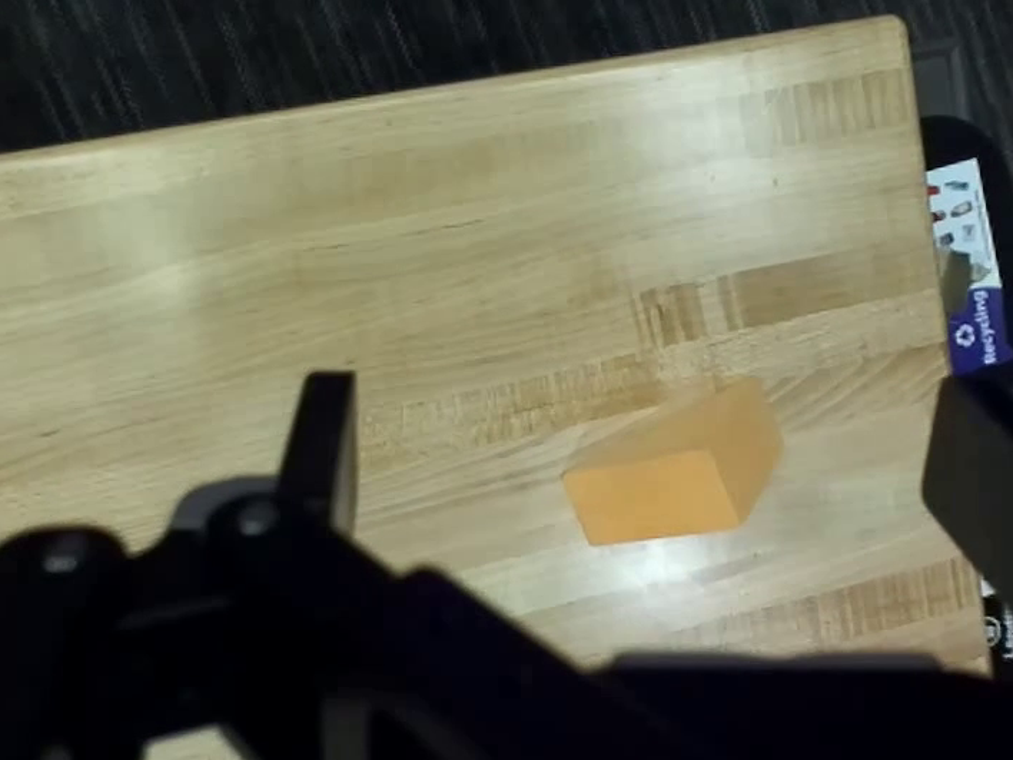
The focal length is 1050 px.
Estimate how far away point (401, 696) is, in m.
0.083
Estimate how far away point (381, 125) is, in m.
0.462
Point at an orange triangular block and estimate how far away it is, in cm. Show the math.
Location: (664, 481)
Edge pixels: (578, 517), (780, 436)
Size in the image = sqrt((780 - 578)**2 + (517 - 436)**2) = 218 px
Physical size ~ 10.1 cm
Distance from the camera = focal length * physical size / size in the image = 1050 * 10.1 / 218 = 48.6 cm
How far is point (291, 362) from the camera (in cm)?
45.6
